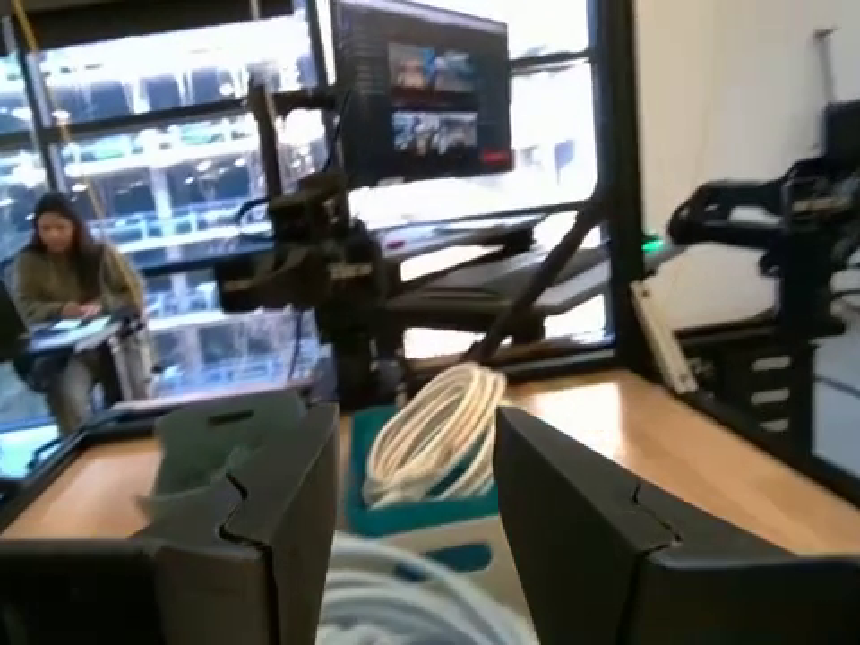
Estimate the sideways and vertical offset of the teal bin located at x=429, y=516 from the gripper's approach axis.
33 millimetres right / 184 millimetres down

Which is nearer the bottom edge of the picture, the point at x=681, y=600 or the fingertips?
the point at x=681, y=600

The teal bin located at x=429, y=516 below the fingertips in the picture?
yes

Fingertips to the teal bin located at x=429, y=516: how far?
282 millimetres

